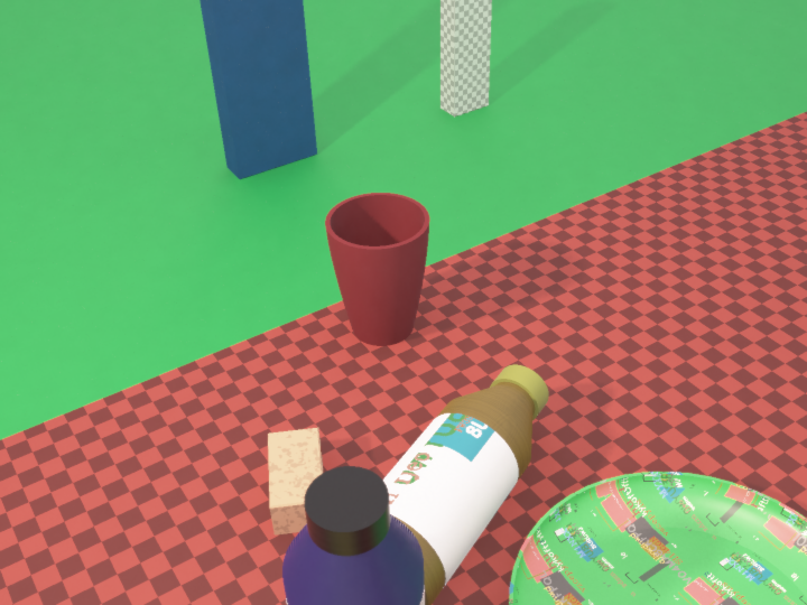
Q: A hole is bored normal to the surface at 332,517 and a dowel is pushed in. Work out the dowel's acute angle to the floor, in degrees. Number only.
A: 90
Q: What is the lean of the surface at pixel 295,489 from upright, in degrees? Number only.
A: 90
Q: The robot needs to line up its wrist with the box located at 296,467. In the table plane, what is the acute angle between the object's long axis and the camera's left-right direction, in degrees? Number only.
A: 82
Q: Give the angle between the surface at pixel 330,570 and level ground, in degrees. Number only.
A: 61
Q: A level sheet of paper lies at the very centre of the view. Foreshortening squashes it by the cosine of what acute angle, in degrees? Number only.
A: 52
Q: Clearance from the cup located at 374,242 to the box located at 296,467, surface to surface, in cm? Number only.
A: 9
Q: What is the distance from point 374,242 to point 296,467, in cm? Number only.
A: 17
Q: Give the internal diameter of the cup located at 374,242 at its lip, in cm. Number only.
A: 6
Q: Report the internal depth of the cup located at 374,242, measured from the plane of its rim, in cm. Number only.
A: 8
